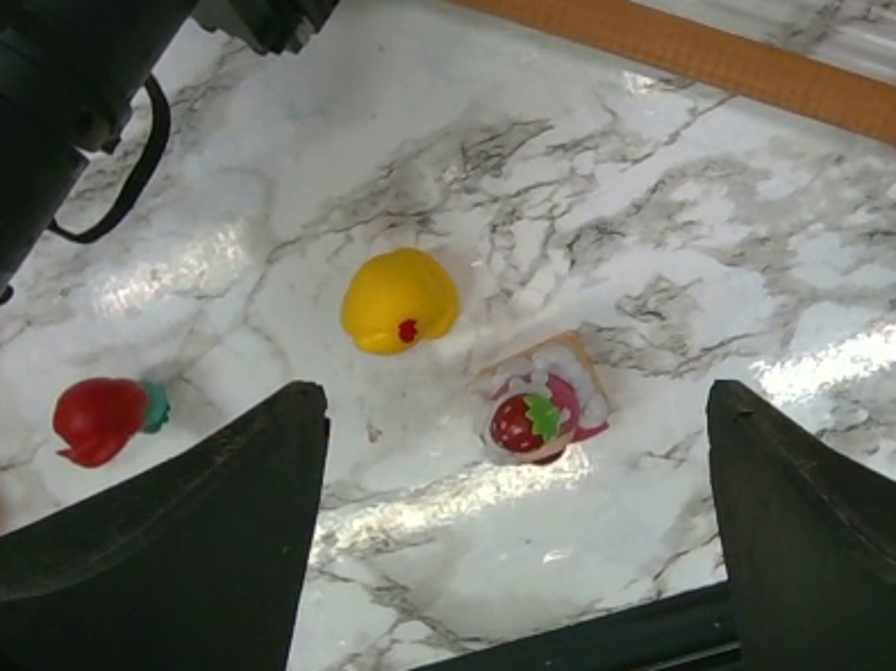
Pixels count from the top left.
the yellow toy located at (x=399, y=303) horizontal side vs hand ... left
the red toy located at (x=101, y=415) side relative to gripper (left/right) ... left
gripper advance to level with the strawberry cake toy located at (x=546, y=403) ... 0.092 meters
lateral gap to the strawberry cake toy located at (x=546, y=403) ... 0.006 meters right
